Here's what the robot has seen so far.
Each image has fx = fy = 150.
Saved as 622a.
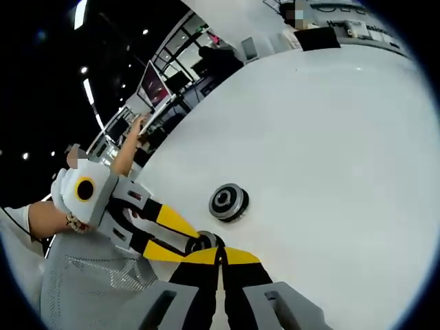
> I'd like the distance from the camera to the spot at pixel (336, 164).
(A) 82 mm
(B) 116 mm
B
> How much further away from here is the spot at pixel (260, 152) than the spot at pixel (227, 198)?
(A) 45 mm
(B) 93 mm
A
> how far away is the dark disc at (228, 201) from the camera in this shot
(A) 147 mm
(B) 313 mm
A
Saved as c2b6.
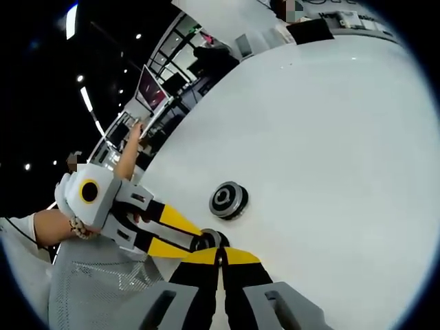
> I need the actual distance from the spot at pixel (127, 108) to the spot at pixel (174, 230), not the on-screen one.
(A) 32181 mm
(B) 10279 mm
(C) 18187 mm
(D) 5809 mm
D
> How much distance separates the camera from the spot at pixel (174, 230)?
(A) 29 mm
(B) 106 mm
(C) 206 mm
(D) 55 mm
C
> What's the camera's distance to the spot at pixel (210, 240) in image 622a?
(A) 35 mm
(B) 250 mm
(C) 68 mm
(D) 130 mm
D
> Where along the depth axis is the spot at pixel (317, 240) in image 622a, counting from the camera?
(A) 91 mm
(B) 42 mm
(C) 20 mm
A
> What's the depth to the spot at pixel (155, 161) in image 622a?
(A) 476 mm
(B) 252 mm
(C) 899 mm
A
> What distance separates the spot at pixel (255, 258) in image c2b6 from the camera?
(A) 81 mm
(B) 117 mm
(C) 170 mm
A
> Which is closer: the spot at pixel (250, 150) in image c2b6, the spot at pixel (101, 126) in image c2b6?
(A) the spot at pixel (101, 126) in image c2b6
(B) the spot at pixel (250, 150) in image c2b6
B
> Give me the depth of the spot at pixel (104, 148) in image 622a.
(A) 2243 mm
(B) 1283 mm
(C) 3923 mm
C
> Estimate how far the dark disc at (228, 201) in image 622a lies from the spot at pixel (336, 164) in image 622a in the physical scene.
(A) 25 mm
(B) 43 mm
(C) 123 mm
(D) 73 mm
C
